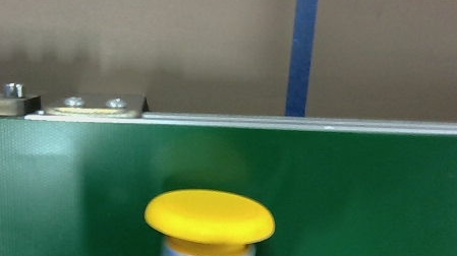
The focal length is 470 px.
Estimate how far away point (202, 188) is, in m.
0.166
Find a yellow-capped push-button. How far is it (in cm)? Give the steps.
Location: (207, 221)
Opposite edges: (145, 218), (274, 228)
Size in the image = √((274 - 145)² + (228 - 218)²) = 129 px
True size ≈ 4.1 cm
Distance from the camera = focal length × true size / size in the image = 470 × 4.1 / 129 = 14.9 cm
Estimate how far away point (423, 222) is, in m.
0.169
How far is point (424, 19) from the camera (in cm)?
22.4
